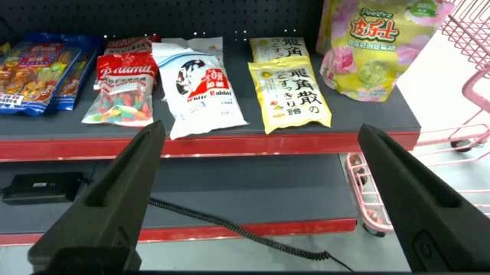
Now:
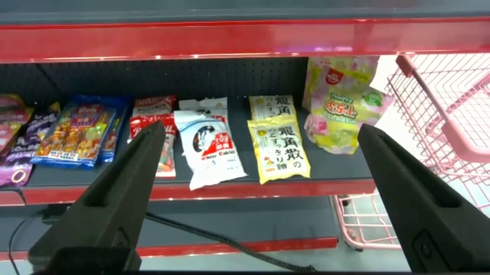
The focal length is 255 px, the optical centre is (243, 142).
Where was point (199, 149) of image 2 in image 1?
[184, 90]
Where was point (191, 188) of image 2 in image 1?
[173, 136]
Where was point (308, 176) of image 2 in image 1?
[328, 124]
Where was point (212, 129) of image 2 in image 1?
[202, 64]
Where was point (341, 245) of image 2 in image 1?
[359, 229]
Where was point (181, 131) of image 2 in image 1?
[160, 66]
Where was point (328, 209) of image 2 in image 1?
[343, 186]
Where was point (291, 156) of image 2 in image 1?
[306, 100]
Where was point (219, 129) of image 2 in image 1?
[211, 64]
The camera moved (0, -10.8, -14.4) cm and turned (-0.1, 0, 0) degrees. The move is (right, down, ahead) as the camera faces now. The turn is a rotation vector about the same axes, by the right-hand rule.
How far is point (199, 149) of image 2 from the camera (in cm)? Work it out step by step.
Same point in image 1: (184, 90)
Lens distortion: small
Without the rotation = (184, 90) rotated by (0.1, 0, 0) degrees = (184, 90)
Shift in y = 90 - 149 = -59 px
Pixels from centre = 90 - 142 = -52 px
Depth = (focal length * move down - pixels from centre * move ahead) / shift = (255 * (-10.8) - (-52) * (-14.4)) / (-59) = (-2754 - 748.8) / (-59) = -3502.8 / (-59) = 59.4 cm
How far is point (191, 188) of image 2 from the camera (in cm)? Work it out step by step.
Same point in image 1: (173, 136)
Lens distortion: small
Without the rotation = (173, 136) rotated by (0.1, 0, 0) degrees = (173, 136)
Shift in y = 136 - 188 = -52 px
Pixels from centre = 136 - 142 = -6 px
Depth = (focal length * move down - pixels from centre * move ahead) / shift = (255 * (-10.8) - (-6) * (-14.4)) / (-52) = (-2754 - 86.4) / (-52) = -2840.4 / (-52) = 54.6 cm
